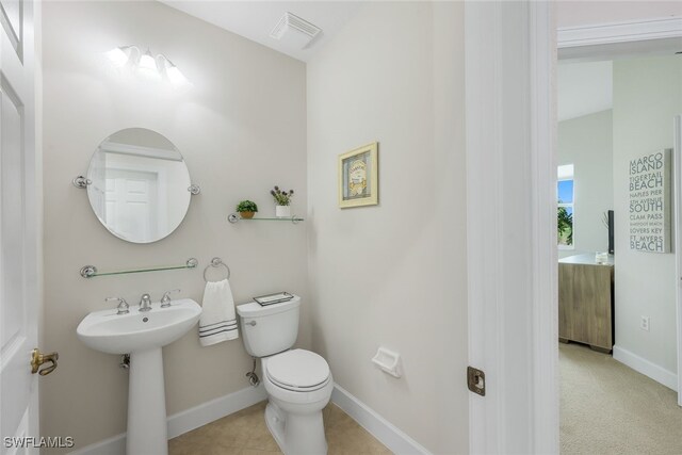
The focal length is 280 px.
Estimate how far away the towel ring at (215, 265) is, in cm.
184.1
